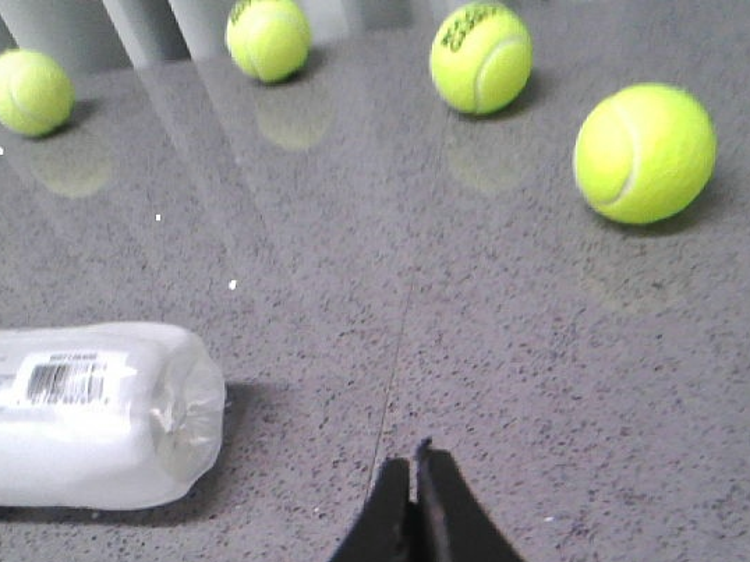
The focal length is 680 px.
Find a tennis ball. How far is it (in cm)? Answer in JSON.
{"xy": [647, 142], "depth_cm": 31.9}
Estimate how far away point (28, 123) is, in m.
0.58
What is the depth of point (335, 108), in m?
0.53
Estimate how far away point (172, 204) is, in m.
0.47
